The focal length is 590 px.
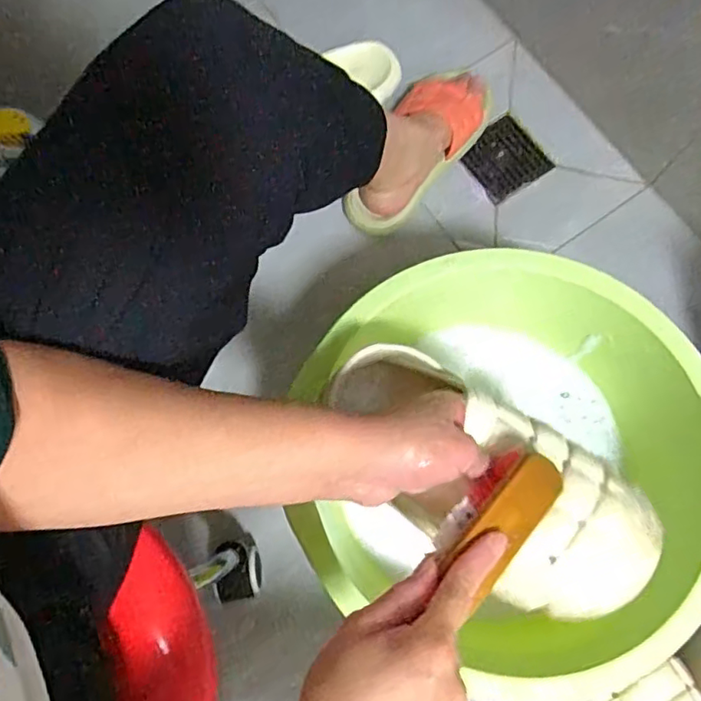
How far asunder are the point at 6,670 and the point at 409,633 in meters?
0.182

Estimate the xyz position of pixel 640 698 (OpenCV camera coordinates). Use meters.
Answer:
(0.261, 0.312, 0.529)

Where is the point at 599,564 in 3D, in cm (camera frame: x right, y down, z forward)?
(15.8, 13.6, 37.4)

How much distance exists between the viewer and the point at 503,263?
21.06 inches

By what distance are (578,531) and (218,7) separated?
1.234 feet

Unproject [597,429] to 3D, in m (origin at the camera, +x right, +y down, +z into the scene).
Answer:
(0.266, 0.084, 0.633)

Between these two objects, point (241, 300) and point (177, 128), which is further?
point (241, 300)

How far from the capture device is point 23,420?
27.0 centimetres

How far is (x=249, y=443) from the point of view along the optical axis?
0.325 m

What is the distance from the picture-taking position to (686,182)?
2.362 ft

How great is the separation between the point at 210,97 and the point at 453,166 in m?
0.477

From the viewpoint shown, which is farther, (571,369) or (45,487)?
(571,369)

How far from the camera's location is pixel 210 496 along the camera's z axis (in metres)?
0.319

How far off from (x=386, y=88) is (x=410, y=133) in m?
0.176

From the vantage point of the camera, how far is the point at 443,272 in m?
0.542

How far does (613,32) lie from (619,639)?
0.613 m

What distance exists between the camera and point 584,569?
377 millimetres

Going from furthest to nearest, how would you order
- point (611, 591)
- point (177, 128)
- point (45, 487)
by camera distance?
1. point (611, 591)
2. point (177, 128)
3. point (45, 487)

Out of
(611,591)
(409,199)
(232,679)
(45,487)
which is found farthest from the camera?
(409,199)

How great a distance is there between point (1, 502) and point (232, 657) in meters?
0.419

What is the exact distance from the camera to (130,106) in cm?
32.8

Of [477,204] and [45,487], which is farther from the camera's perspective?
[477,204]

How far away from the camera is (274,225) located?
40.4 cm
